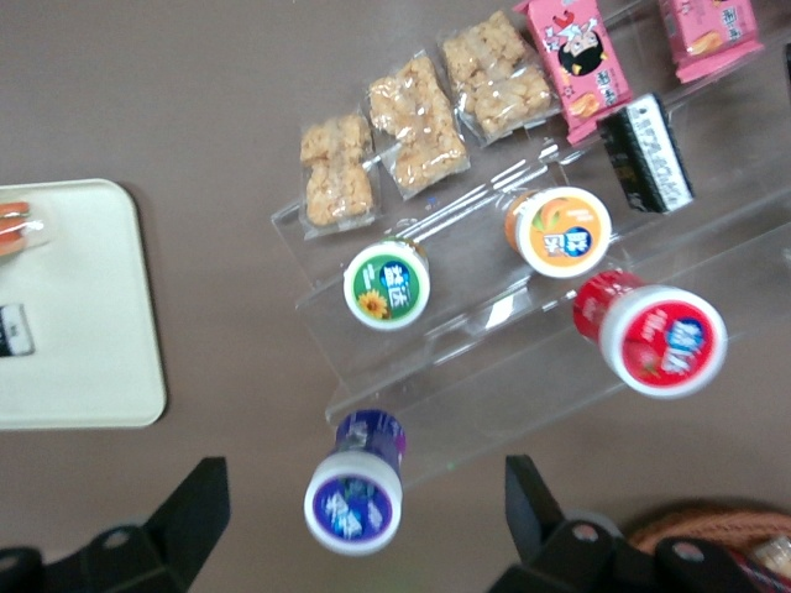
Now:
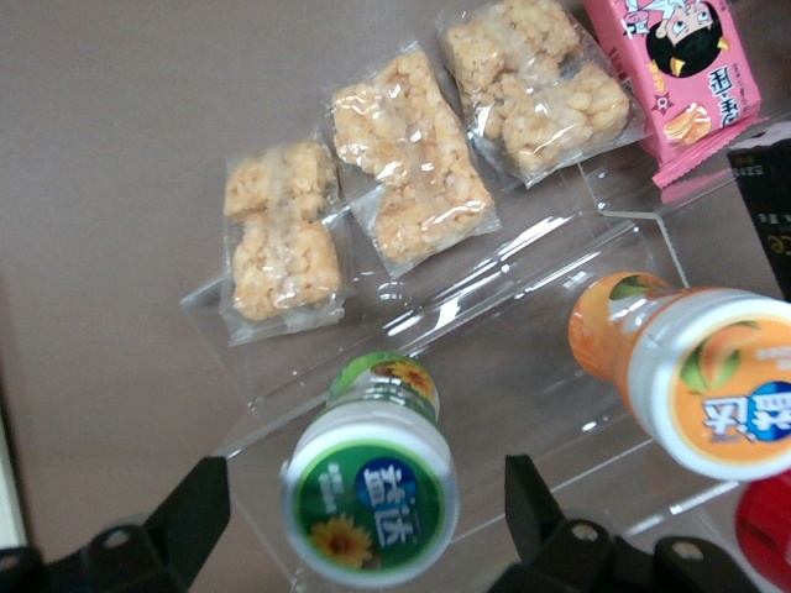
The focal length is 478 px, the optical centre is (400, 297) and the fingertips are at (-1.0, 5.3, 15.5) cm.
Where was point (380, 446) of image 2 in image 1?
[391, 256]
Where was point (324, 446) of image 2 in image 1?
[365, 256]
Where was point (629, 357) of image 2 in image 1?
[515, 221]
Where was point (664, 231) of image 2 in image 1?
[561, 167]
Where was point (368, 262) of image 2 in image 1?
[390, 191]
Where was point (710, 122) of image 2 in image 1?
[597, 103]
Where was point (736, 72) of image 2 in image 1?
[612, 73]
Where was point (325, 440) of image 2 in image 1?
[365, 253]
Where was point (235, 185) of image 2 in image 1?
[307, 142]
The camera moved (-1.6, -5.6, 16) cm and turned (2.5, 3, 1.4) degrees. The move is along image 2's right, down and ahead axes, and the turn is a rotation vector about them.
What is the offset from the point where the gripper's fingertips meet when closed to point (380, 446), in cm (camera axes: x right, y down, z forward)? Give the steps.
In image 1: (391, 256)
Lens distortion: small
With the camera's turn undone = (391, 256) rotated by (-2.5, -3, -1.4) degrees = (365, 277)
Disparity in y = 277 - 446 = -169 px
Pixels from centre = 277 - 297 = -20 px
Depth = (focal length × move down - pixels from centre × move ahead) / disparity = (478 × (-5.6) - (-20) × 16) / (-169) = (-2676.8 - (-320)) / (-169) = -2356.8 / (-169) = 13.9 cm
Right of the camera = (x - centre x) × depth / focal length = (380 - 400) × 13.9 / 478 = -0.6 cm
Down from the camera = (y - centre y) × depth / focal length = (446 - 297) × 13.9 / 478 = 4.3 cm
From the fingertips = (right, down, depth) - fingertips = (-0.6, 4.3, 13.9) - (-1.0, 5.3, 15.5) = (0.4, -1.0, -1.6) cm
Between the fingers? maybe
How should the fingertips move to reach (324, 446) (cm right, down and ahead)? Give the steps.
In image 1: (365, 256)
Lens distortion: small
With the camera's turn undone = (365, 256) rotated by (-2.5, -3, -1.4) degrees = (339, 278)
Disparity in y = 278 - 446 = -168 px
Pixels from centre = 278 - 297 = -19 px
Depth = (focal length × move down - pixels from centre × move ahead) / disparity = (478 × (-5.6) - (-19) × 16) / (-168) = (-2676.8 - (-304)) / (-168) = -2372.8 / (-168) = 14.1 cm
Right of the camera = (x - centre x) × depth / focal length = (324 - 400) × 14.1 / 478 = -2.2 cm
Down from the camera = (y - centre y) × depth / focal length = (446 - 297) × 14.1 / 478 = 4.4 cm
From the fingertips = (right, down, depth) - fingertips = (-2.2, 4.4, 14.1) - (-1.0, 5.3, 15.5) = (-1.2, -0.9, -1.4) cm
Between the fingers? maybe
